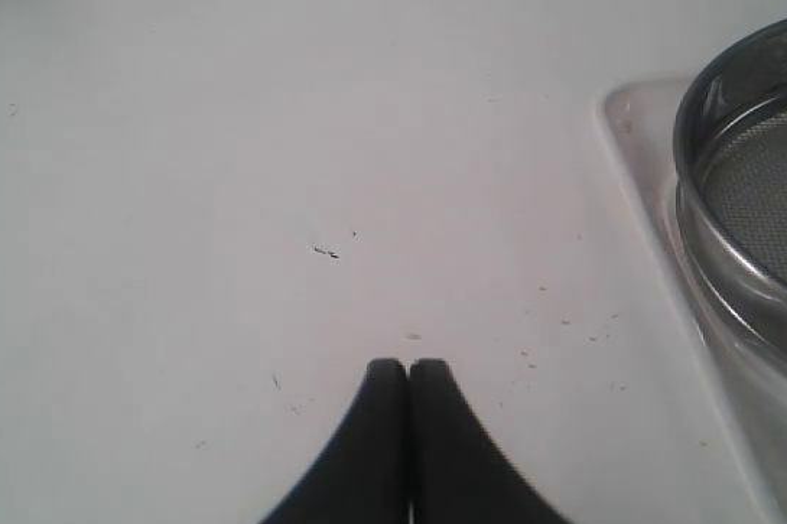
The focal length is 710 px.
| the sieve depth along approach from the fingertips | 23.0 centimetres. |
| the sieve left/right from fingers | 17.2 centimetres right. |
